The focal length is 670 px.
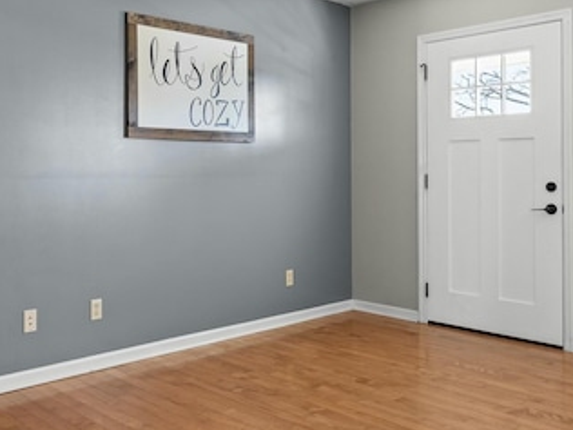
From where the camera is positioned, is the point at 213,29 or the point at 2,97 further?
the point at 213,29

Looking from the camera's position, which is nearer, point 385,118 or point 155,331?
point 155,331

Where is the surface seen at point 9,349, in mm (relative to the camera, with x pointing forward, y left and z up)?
(3297, 1405, -684)

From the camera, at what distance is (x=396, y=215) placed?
520 cm

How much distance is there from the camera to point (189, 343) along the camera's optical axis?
4206 millimetres

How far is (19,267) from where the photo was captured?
10.9ft

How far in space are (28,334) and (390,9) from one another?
3499 millimetres

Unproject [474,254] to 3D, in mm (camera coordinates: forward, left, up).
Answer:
(4765, -1247, -258)

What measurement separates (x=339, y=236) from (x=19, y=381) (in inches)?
110

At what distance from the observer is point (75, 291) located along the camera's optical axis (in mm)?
3582

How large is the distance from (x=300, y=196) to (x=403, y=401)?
1997 millimetres

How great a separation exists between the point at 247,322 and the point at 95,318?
1.23 meters

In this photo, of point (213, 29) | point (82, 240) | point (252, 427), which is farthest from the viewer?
point (213, 29)

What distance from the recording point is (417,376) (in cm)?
376

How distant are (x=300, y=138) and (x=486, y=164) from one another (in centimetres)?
129

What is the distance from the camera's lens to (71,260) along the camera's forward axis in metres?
3.56

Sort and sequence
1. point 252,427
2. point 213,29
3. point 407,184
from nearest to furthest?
point 252,427, point 213,29, point 407,184

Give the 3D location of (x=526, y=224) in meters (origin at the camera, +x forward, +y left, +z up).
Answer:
(4.51, -1.50, -0.05)

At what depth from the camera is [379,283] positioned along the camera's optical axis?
17.5ft

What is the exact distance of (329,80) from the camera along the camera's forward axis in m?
5.21

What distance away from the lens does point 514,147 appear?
453 centimetres

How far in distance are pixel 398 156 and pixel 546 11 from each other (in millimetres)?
1407
